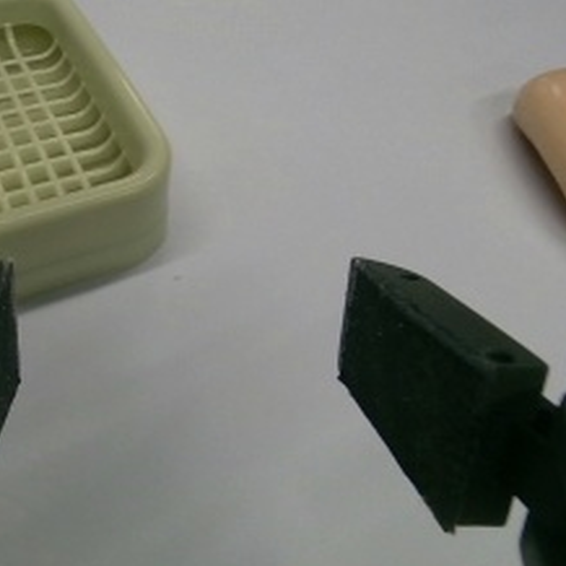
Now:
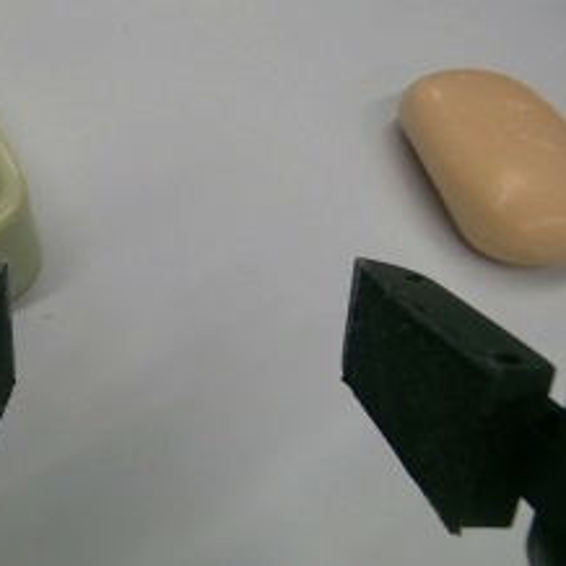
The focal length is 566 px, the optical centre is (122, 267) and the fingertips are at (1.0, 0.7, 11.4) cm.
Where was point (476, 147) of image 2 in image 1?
out of view
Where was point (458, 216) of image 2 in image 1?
out of view
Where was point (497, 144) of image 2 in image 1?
out of view
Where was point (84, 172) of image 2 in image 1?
[201, 148]
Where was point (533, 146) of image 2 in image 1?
out of view
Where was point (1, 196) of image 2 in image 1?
[144, 159]
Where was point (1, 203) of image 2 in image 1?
[144, 166]
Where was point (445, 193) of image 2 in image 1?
out of view
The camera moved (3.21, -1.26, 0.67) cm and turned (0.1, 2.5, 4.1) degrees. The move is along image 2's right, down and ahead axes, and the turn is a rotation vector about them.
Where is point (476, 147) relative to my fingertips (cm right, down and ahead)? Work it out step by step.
Match in image 1: out of view, so can't triangulate
Depth by eye ≈ 19.3 cm
Right of the camera ≈ 12.2 cm
Down from the camera ≈ -4.2 cm
From the fingertips = (right, down, depth) - fingertips = (12.2, -4.2, 19.3) - (1.0, 0.7, 11.4) = (11.2, -4.9, 7.9) cm
Is that point where the fingertips would close? no
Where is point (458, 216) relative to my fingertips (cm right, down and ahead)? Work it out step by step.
Match in image 1: out of view, so can't triangulate
Depth by eye ≈ 19.1 cm
Right of the camera = (x - centre x) · depth / focal length = (458 - 122) · 19.1 / 566 = 11.3 cm
Down from the camera = (y - centre y) · depth / focal length = (216 - 267) · 19.1 / 566 = -1.7 cm
From the fingertips = (right, down, depth) - fingertips = (11.3, -1.7, 19.1) - (1.0, 0.7, 11.4) = (10.3, -2.4, 7.7) cm
Is that point where the fingertips would close? no
